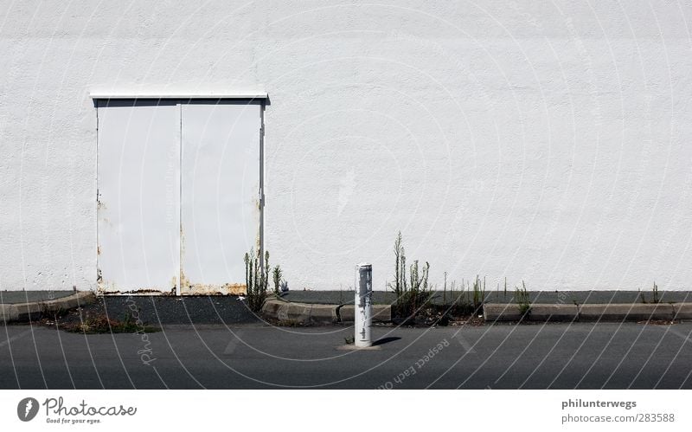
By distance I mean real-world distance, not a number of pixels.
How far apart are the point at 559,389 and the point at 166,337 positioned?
493 centimetres

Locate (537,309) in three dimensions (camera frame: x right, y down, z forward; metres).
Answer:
(2.41, 1.18, 11.75)

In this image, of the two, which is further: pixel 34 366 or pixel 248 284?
pixel 248 284

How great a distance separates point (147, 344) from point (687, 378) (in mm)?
5610

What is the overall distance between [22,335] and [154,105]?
413 cm

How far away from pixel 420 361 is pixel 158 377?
100 inches

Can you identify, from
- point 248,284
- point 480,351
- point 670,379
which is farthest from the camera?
point 248,284

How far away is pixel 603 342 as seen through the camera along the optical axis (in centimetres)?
1024

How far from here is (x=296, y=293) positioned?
533 inches

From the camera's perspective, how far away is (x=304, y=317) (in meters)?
11.9

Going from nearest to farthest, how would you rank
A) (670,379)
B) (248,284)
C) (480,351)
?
(670,379) < (480,351) < (248,284)

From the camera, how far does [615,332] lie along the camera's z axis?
35.9 ft

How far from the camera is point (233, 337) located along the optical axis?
1089 centimetres

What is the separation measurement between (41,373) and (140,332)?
8.90 feet

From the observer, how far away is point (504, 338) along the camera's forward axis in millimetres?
10578

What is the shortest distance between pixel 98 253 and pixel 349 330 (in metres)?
4.50

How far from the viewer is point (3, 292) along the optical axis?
44.8 feet

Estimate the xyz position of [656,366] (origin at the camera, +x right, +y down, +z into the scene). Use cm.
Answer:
(291, 141, 877)

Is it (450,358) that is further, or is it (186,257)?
(186,257)

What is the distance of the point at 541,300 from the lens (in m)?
12.7

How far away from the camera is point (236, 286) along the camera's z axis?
44.8 feet

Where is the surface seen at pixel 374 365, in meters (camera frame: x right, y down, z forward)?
(0.28, 1.44, 8.96)

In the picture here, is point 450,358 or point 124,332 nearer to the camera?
point 450,358
